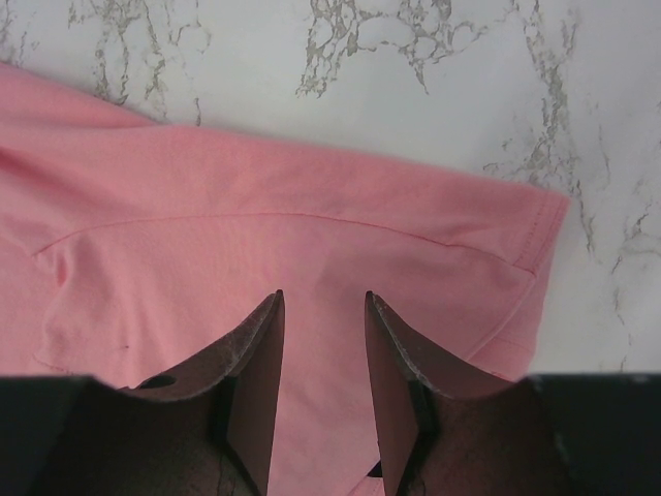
Depth to the surface at x=464, y=29, please.
Answer:
Approx. 17.1 centimeters
If I'm looking through this camera, how far away is the surface at x=65, y=295?
Answer:
Approx. 19.5 centimeters
Can you tell how far the surface at x=553, y=369 is from the camera?
Answer:
Approx. 18.4 centimeters
The surface at x=604, y=209 is how far from the camera?
Answer:
Approx. 17.5 centimeters
I'd like to know the distance between the surface at x=464, y=29 and the surface at x=329, y=130.
Answer:
Approx. 7.1 centimeters
At what distance from the camera does the surface at x=364, y=361 appear?
Answer:
Approx. 18.4 centimeters
